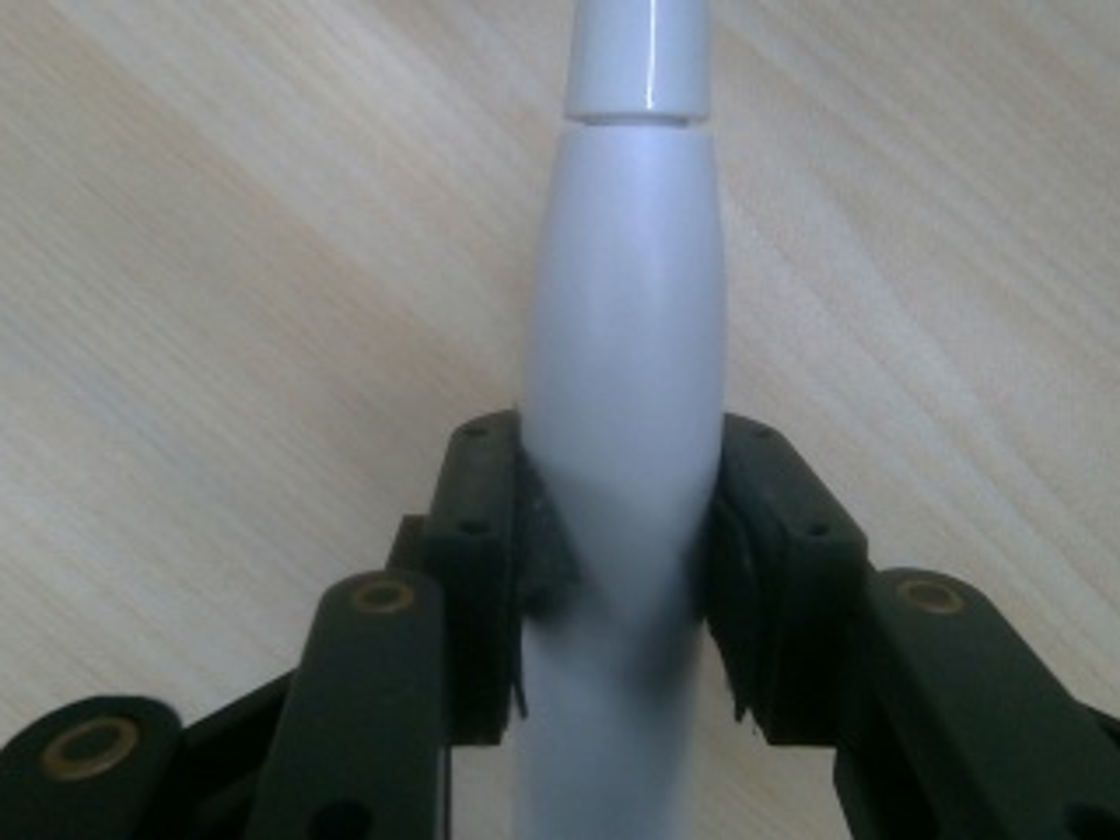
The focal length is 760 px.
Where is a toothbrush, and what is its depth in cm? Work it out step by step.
Pixel: (624, 376)
Edges: (522, 418), (718, 421)
Size in the image = sqrt((718 - 522)^2 + (421 - 418)^2) = 196 px
True size: about 2.3 cm
Depth = focal length * true size / size in the image = 760 * 2.3 / 196 = 8.9 cm
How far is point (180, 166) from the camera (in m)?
0.14
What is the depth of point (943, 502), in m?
0.14
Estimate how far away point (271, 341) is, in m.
0.14
